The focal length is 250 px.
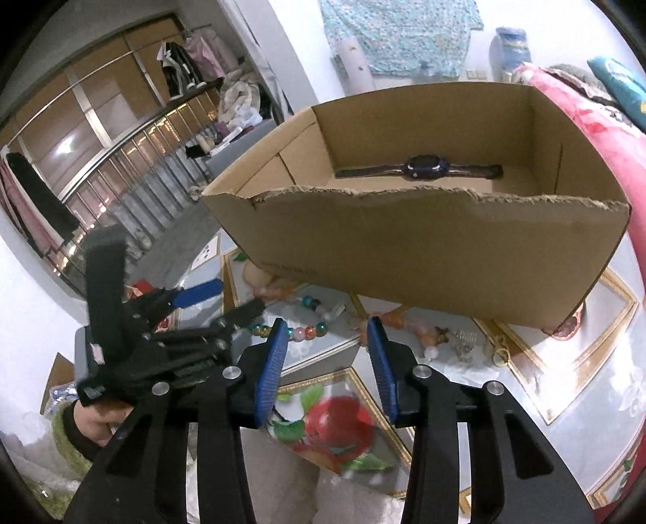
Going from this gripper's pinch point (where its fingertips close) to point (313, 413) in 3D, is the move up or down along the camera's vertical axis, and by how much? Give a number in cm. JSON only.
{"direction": "down", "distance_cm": 5.3}

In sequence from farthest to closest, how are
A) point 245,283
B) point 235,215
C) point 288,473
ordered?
point 245,283 > point 235,215 > point 288,473

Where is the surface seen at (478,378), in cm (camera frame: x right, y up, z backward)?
(8.1, -6.2, -10.8)

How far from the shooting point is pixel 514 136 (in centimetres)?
17.3

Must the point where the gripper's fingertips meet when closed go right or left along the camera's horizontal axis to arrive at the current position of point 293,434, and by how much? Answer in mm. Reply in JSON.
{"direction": "left", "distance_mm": 23}

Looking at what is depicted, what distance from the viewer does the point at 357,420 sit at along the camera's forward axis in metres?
0.12

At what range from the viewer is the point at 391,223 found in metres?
0.10

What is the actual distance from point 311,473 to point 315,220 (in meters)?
0.14

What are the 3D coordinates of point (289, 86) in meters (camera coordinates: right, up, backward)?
(-0.323, 1.419, -1.590)

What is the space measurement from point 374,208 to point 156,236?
2.67 m

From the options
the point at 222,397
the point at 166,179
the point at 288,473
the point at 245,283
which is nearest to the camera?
the point at 222,397

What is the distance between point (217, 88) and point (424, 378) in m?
2.87

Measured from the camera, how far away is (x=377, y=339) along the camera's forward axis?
3.82 inches

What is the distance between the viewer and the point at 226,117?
183.7cm

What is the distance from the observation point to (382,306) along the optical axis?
0.551ft

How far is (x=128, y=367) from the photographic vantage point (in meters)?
0.10

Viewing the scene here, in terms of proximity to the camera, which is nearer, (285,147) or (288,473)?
(288,473)

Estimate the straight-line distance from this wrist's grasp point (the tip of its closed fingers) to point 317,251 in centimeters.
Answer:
5.3

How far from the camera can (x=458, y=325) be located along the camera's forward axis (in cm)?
13.5

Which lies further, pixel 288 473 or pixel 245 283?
pixel 245 283

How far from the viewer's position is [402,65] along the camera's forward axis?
1.51m

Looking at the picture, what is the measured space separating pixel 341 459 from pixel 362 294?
113 mm

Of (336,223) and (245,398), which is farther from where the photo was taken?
(336,223)

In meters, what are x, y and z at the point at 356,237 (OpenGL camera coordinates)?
(0.014, 0.014, -0.125)

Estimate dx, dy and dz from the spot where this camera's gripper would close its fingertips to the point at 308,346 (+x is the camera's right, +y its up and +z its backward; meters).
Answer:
(-0.016, -0.021, -0.039)

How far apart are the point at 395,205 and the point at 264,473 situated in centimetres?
17.4

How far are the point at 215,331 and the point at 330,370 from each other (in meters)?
0.08
